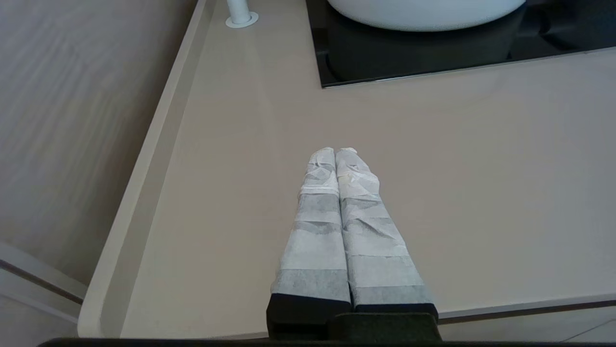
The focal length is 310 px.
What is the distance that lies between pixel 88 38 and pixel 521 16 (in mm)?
552

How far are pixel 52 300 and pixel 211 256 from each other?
5.00 inches

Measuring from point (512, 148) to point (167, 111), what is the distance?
0.369 metres

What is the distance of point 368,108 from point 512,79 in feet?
0.567

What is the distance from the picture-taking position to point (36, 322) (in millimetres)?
242

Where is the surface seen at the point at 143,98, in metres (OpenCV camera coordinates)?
(-0.219, -0.105, 0.418)

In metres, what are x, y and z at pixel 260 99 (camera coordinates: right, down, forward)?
(-0.057, -0.094, 0.381)

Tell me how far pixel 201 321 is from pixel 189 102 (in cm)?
26.9

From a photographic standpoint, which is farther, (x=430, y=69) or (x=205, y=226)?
(x=430, y=69)

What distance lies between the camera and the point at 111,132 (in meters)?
0.354

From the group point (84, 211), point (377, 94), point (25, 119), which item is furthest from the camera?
point (377, 94)

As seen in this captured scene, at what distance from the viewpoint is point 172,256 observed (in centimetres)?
27.2

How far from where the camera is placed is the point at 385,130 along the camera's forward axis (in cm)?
33.0

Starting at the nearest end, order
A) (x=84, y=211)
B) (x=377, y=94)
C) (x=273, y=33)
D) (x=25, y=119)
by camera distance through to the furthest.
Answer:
1. (x=25, y=119)
2. (x=84, y=211)
3. (x=377, y=94)
4. (x=273, y=33)

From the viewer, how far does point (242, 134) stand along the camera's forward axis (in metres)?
0.346

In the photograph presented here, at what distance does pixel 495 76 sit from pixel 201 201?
358mm

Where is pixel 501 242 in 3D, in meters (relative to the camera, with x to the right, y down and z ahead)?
(0.151, 0.051, 0.244)

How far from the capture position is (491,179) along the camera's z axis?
0.922 ft

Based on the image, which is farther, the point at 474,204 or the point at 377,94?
the point at 377,94

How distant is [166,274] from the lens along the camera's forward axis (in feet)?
0.859

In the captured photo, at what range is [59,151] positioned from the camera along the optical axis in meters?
0.285

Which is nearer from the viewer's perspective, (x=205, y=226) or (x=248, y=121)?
(x=205, y=226)

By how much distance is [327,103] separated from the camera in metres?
0.366
